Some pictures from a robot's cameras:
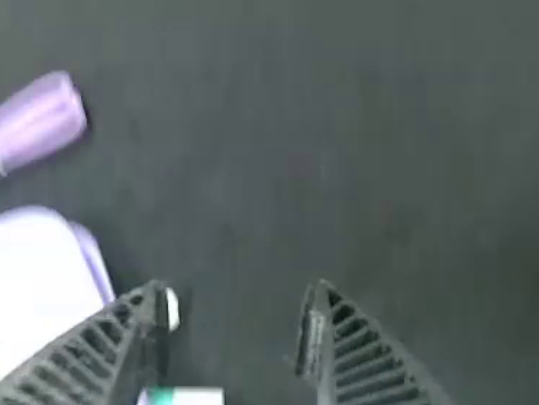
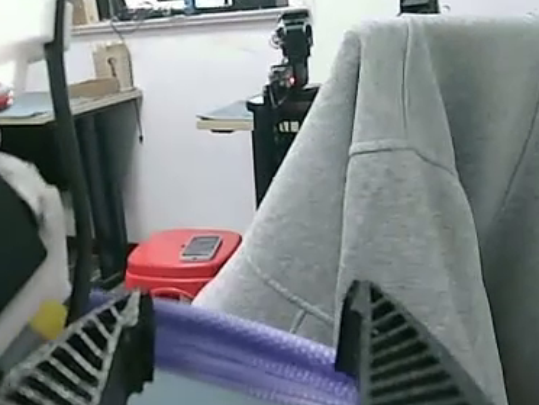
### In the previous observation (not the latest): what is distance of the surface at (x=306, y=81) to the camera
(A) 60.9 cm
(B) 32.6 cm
B

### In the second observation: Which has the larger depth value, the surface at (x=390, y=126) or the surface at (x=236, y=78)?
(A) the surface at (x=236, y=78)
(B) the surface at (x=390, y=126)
A

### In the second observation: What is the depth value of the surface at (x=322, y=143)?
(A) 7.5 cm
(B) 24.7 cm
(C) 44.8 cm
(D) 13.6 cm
C

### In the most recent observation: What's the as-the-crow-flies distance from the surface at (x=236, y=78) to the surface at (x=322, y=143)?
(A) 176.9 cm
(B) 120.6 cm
A

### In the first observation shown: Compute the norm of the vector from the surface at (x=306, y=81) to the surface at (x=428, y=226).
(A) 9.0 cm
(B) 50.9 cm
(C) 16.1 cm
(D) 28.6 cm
A

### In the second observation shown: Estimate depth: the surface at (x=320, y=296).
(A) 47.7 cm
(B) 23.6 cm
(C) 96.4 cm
A

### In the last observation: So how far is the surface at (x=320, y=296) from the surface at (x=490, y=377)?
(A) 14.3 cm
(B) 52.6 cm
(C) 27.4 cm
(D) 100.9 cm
A

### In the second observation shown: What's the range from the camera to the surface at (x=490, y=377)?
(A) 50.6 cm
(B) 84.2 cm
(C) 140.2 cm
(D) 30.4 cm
A

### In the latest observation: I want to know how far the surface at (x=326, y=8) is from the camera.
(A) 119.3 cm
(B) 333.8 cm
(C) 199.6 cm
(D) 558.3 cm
C

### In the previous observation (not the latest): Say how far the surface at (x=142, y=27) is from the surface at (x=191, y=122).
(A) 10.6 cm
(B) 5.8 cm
B

